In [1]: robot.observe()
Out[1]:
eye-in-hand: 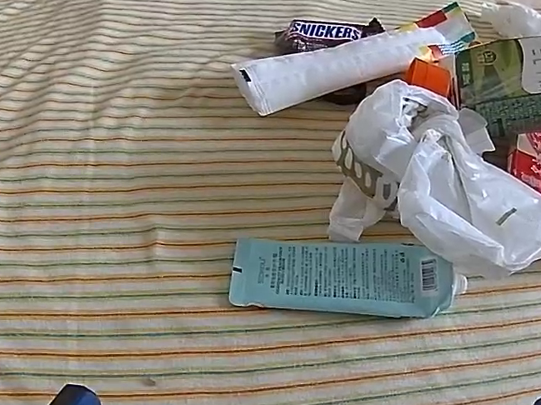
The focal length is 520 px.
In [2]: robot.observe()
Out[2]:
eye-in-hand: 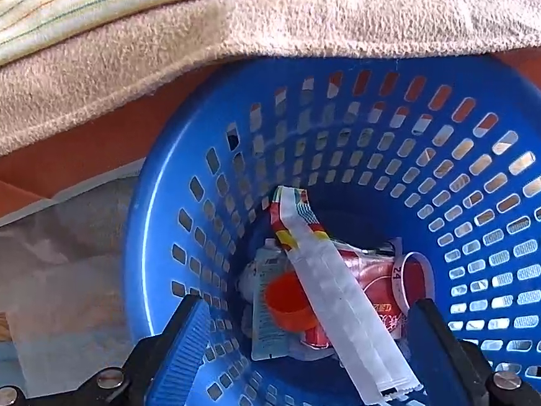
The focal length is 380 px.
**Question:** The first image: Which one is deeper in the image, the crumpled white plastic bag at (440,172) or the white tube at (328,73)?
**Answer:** the white tube

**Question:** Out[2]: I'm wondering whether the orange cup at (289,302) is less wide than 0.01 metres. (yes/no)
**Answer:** no

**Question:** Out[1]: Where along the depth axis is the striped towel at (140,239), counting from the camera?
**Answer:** 0.233 metres

